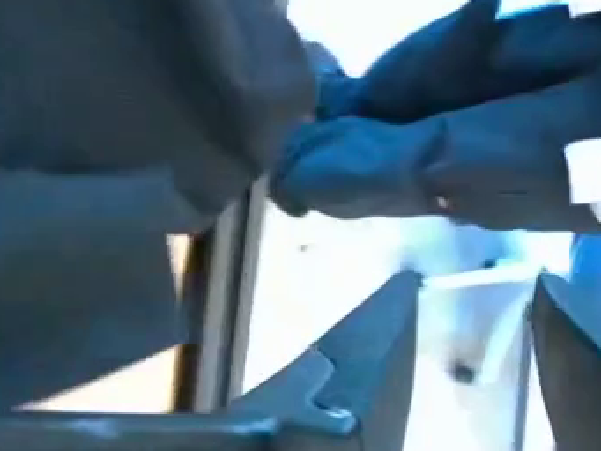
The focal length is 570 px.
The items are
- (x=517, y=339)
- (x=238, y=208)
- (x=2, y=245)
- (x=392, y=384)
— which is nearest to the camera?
(x=392, y=384)

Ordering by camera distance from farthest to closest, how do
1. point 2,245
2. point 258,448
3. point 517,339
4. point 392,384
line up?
1. point 517,339
2. point 2,245
3. point 392,384
4. point 258,448

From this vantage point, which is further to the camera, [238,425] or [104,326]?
[104,326]

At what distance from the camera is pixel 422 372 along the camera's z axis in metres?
1.550

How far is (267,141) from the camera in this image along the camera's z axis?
0.722 feet

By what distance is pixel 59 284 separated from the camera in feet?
0.607

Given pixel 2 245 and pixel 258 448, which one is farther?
pixel 2 245

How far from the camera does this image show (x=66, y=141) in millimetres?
189

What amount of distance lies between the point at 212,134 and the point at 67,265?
0.065m

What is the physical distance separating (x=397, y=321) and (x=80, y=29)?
15.0cm

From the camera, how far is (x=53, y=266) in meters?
0.182

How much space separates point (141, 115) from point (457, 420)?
5.528 ft

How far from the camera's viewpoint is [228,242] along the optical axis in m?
0.224

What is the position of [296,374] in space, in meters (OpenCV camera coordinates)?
(0.000, 0.017, 0.068)

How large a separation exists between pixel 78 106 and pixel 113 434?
16.8 centimetres

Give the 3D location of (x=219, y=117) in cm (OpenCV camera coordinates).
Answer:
(-2.8, -3.9, 21.3)

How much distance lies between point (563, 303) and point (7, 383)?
6.49 inches

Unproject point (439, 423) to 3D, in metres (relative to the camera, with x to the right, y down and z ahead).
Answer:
(0.405, 0.575, 1.630)

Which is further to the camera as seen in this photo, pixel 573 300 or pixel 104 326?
pixel 104 326

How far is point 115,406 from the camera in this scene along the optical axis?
206 millimetres

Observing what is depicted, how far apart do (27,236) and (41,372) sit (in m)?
0.044

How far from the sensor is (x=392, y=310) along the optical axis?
8.6 centimetres

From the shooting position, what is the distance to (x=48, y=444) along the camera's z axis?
0.131 feet
